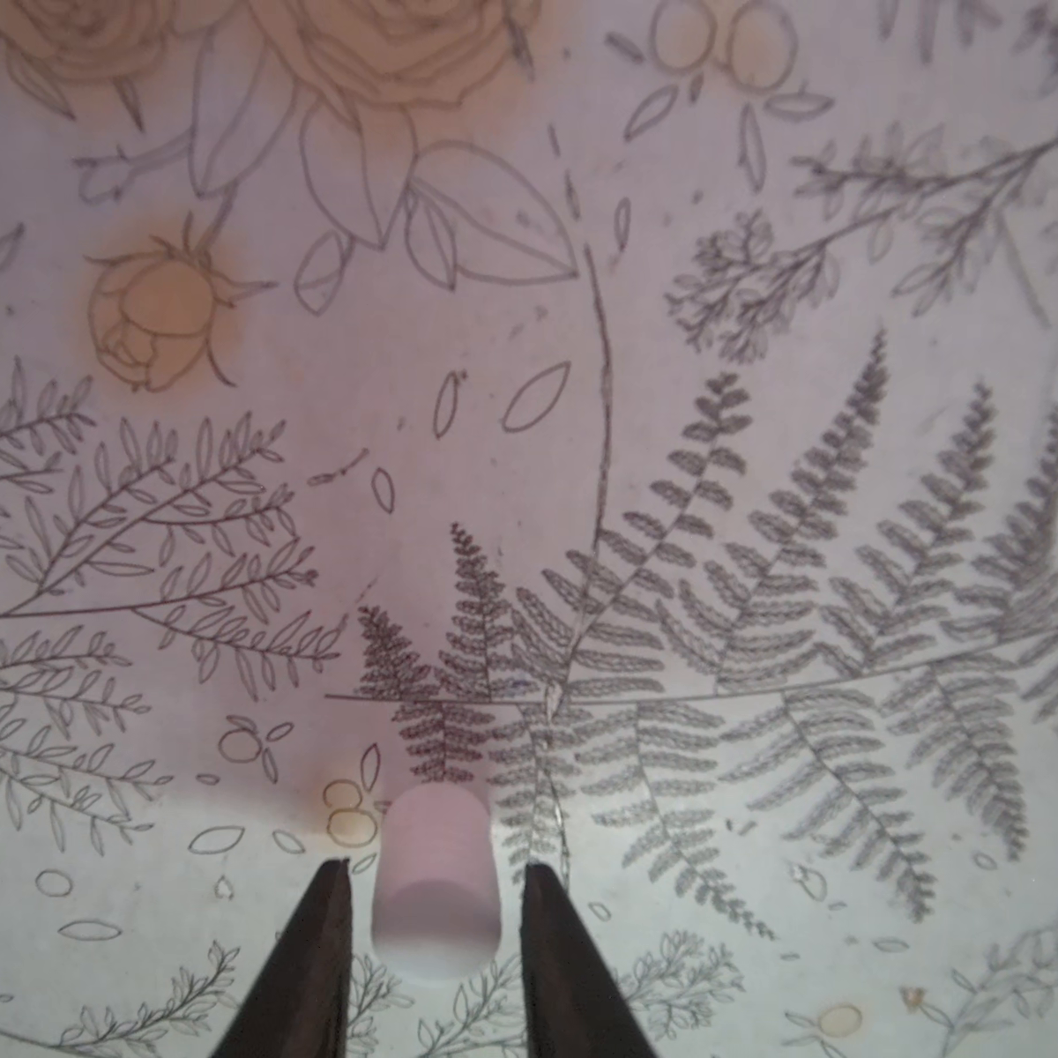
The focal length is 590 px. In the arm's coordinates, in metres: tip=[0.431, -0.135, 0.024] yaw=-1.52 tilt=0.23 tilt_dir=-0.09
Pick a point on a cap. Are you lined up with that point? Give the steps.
Cap: at (433, 903)
Spot straight below the gripper: (453, 884)
Error right in the picture ≈ -0.003 m
Error up in the picture ≈ 0.004 m
Picture right, in the arm's axes = (cos(yaw), sin(yaw)) = (cos(-1.52), sin(-1.52)) = (0.051, -0.999)
Picture up, in the arm's axes = (-sin(yaw), cos(yaw)) = (0.999, 0.051)
Move = error right * picture right + error up * picture up = -0.003 * (0.051, -0.999) + 0.004 * (0.999, 0.051) = (0.004, 0.003) m
Target = tip + move = (0.431, -0.135) + (0.004, 0.003) = (0.435, -0.132) m
Distance to move = sqrt(0.004^2 + 0.003^2) = 0.005 m
Lined up (within 0.02 m)? 0.005 < 0.02, so yes
